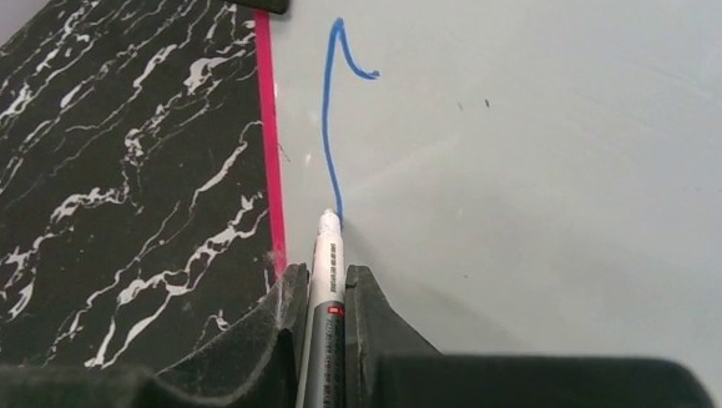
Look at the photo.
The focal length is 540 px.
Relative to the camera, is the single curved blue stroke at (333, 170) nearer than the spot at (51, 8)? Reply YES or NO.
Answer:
YES
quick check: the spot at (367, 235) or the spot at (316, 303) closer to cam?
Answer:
The spot at (316, 303)
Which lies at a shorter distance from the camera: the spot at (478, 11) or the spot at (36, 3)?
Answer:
The spot at (478, 11)
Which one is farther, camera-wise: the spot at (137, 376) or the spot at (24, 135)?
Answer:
The spot at (24, 135)
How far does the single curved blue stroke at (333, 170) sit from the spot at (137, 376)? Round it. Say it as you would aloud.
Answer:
Eighteen centimetres
